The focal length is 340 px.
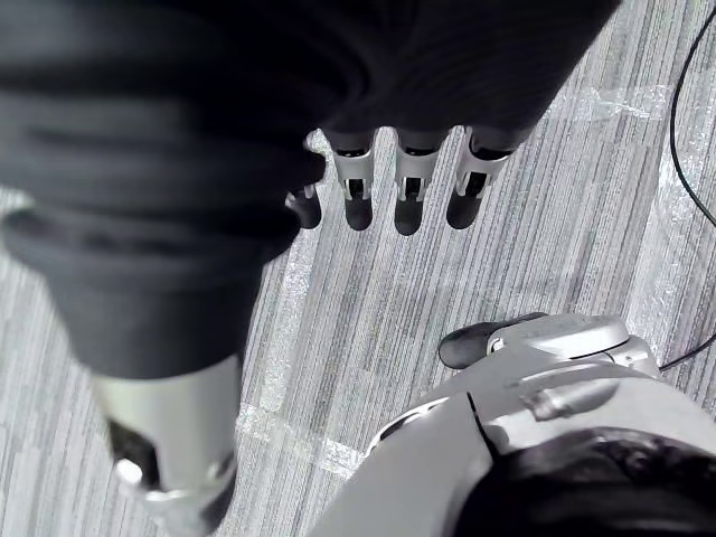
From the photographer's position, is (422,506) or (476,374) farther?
(476,374)

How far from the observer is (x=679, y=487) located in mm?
97

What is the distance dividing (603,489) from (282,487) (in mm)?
662

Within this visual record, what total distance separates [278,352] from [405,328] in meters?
0.25

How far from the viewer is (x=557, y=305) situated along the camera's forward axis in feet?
1.74

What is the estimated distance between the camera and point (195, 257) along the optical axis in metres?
0.06

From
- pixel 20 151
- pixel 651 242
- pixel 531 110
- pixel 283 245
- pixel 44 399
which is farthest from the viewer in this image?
pixel 44 399

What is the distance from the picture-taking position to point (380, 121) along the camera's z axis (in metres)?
0.09

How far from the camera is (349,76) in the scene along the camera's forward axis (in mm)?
64

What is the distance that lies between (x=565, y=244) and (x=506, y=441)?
51.3 centimetres

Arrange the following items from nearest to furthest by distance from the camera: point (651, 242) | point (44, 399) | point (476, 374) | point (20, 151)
point (20, 151)
point (476, 374)
point (651, 242)
point (44, 399)

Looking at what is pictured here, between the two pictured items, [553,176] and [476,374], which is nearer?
[476,374]

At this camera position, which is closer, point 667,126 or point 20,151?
point 20,151

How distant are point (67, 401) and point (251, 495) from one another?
51.5cm

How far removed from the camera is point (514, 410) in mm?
137

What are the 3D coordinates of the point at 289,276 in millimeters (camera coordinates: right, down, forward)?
(-118, -8, 652)

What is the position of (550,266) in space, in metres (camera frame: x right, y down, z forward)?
(0.319, -0.023, 0.536)

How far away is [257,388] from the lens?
664 mm

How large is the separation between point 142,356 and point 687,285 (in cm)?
68.6

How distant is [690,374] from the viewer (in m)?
0.49

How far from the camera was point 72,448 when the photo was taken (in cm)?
78.2

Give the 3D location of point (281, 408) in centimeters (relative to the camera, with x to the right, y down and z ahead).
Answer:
(-13.2, 24.6, 64.5)

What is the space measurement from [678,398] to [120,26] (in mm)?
197
